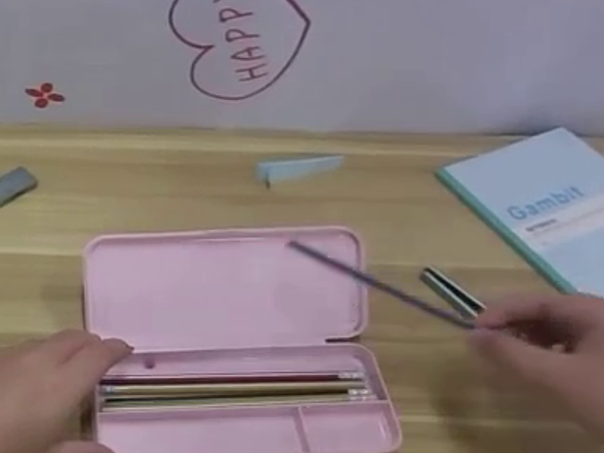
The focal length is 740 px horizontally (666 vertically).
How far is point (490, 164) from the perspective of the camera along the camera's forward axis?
2.432ft

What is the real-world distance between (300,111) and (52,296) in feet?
1.00

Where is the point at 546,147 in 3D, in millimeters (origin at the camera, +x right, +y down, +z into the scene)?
(204, -77, 764)

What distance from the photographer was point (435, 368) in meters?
0.60

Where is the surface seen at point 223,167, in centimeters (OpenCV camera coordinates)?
(-6.7, -5.8, 67.1)

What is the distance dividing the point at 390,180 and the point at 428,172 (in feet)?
0.12

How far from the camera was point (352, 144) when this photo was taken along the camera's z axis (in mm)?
727

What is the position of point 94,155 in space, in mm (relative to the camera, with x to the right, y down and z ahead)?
(-179, -71, 646)

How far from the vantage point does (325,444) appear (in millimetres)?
515

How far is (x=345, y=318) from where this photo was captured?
0.57 metres

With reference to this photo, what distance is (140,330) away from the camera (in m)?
0.53

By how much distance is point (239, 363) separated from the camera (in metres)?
0.55

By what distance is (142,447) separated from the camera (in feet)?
1.56

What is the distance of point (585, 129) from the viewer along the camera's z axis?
0.78 m

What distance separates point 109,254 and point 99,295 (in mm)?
34
